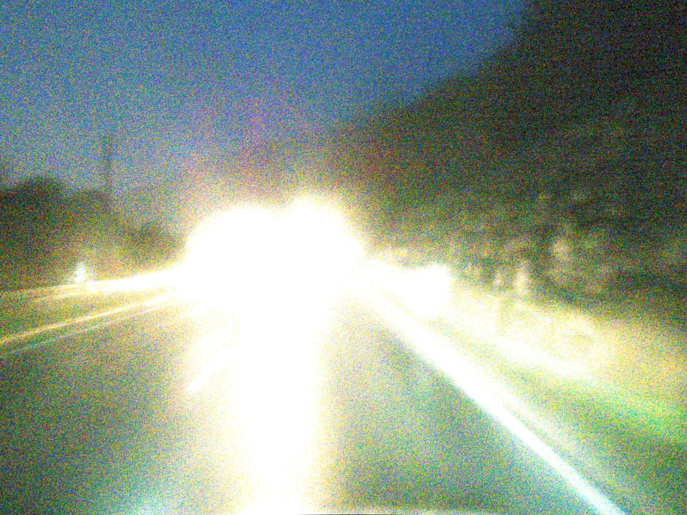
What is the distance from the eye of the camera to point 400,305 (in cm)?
2035

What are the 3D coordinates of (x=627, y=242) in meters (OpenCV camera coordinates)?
(3.01, -0.15, 7.31)

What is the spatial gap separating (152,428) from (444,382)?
384cm

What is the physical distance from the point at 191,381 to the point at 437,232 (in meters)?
13.3

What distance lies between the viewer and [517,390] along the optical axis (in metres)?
7.69

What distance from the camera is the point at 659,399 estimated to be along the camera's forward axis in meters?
6.15

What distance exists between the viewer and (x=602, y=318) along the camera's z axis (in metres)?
7.87

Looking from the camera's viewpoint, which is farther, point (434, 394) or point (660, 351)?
point (434, 394)

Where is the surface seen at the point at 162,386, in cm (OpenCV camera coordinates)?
(-209, 142, 803)

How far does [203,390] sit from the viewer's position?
8110 mm

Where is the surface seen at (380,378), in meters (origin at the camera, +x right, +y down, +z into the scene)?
(0.48, 1.49, 8.95)

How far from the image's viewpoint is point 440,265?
17.5 metres

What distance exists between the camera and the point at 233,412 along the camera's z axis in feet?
22.8

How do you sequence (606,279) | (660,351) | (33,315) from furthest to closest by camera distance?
(33,315) > (606,279) > (660,351)

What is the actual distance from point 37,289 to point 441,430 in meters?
12.0

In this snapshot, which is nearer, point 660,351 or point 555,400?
point 660,351

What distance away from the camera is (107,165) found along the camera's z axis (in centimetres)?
3951

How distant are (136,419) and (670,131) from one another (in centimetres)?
578

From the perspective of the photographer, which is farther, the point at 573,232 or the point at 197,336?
the point at 197,336

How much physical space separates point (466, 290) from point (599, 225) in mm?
7055

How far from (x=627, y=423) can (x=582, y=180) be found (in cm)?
443

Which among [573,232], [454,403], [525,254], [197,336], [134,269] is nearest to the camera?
[454,403]

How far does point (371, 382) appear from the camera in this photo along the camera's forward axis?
28.1 ft
